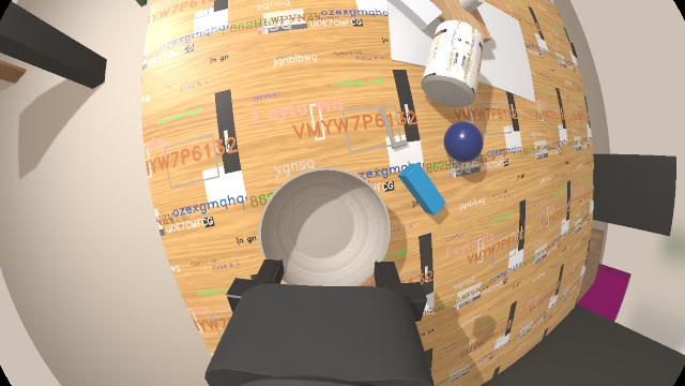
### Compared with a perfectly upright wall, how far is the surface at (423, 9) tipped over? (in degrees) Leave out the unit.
90

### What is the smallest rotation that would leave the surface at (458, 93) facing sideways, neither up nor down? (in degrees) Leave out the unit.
0

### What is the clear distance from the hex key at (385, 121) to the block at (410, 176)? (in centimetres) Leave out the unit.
2.6

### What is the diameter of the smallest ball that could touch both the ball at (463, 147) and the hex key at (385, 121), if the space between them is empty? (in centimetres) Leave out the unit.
5.3

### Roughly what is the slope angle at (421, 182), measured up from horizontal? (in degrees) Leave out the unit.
1

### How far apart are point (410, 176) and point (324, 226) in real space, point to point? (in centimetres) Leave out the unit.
12.1

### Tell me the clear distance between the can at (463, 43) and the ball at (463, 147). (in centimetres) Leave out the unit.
2.0

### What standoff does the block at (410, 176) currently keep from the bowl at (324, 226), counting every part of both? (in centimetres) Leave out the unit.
4.8

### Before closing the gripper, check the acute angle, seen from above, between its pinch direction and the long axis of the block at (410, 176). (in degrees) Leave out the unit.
48

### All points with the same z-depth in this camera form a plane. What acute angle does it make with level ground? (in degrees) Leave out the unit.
13

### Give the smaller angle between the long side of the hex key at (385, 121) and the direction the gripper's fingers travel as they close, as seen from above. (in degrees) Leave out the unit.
69

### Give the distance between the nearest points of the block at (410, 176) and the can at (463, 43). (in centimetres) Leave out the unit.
9.9

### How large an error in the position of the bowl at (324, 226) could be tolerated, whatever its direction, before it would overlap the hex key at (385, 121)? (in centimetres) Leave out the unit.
7.0

